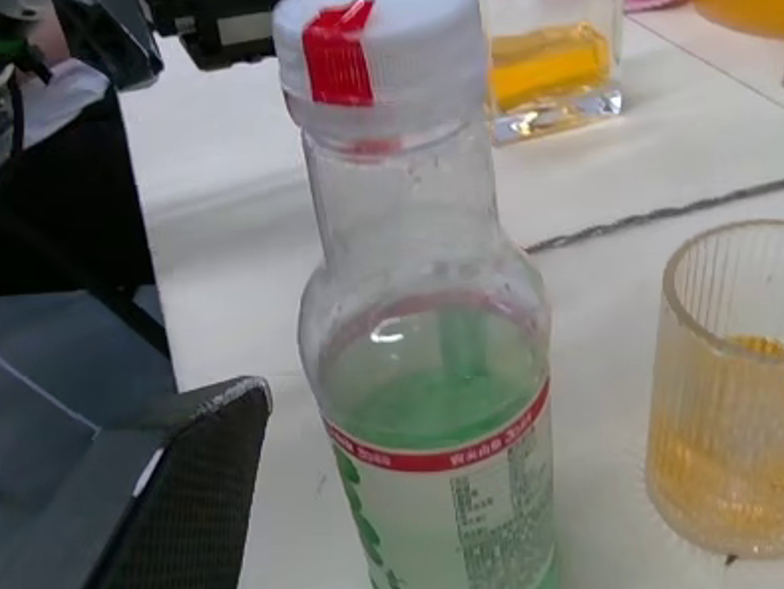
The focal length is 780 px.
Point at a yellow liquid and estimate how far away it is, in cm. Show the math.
Pixel: (542, 66)
Endpoints: (543, 30), (556, 101)
Size in the image = √((556 − 543)² + (101 − 30)²) = 72 px
True size ≈ 4.2 cm
Depth = focal length × true size ÷ size in the image = 780 × 4.2 ÷ 72 = 45.5 cm
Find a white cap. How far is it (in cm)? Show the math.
Pixel: (400, 66)
Endpoints: (281, 69), (483, 34)
Size in the image = √((483 − 281)² + (69 − 34)²) = 205 px
True size ≈ 3.7 cm
Depth = focal length × true size ÷ size in the image = 780 × 3.7 ÷ 205 = 14.1 cm
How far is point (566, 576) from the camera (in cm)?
26.8
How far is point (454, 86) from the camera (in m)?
0.139
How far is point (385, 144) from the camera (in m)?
0.144
